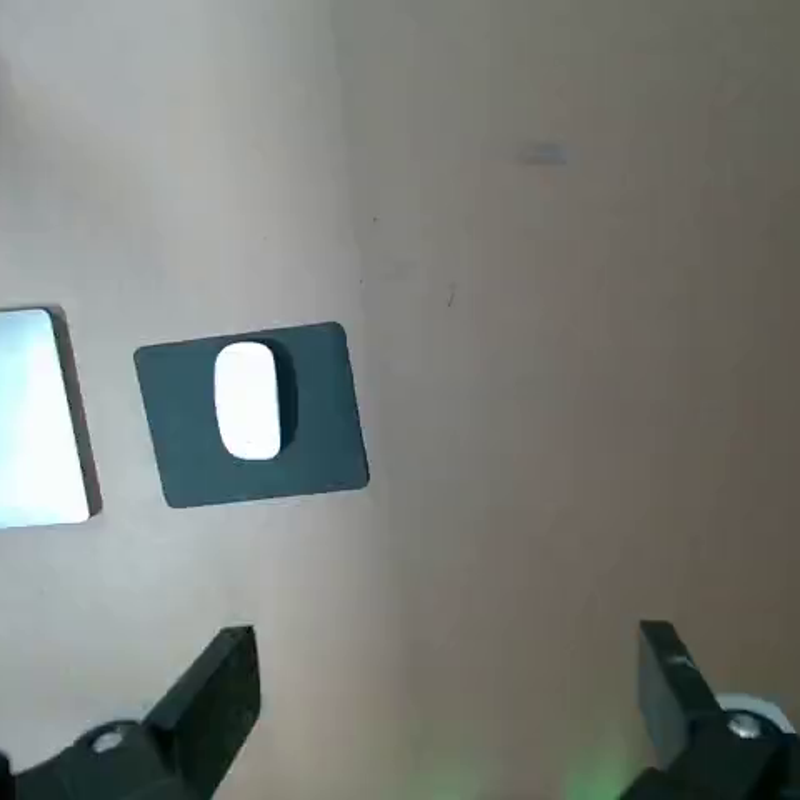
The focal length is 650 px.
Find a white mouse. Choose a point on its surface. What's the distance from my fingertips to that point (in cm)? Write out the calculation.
Where the fingertips would meet: pixel (453, 629), depth ≈ 15.6 cm
White mouse: pixel (244, 379), depth ≈ 59.8 cm
Ahead = object depth − fingertip depth = 59.8 − 15.6 = 44.2 cm
Right of the fingertips ≈ -21.9 cm
Down from the fingertips ≈ -7.7 cm
Distance = √(ahead² + right² + down²) = √(44.2² + (-21.9)² + (-7.7)²) = 49.9 cm
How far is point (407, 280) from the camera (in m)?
0.594
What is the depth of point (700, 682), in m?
0.114
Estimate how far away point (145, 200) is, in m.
0.589
